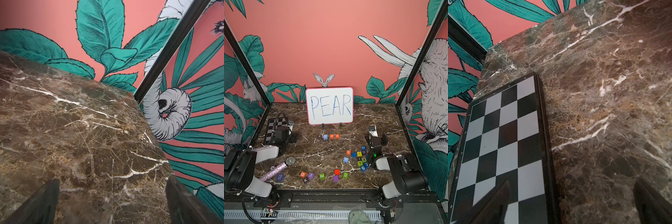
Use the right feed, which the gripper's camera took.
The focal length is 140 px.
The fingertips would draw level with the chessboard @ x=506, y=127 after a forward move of 0.100 metres.
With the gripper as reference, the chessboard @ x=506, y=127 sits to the left.
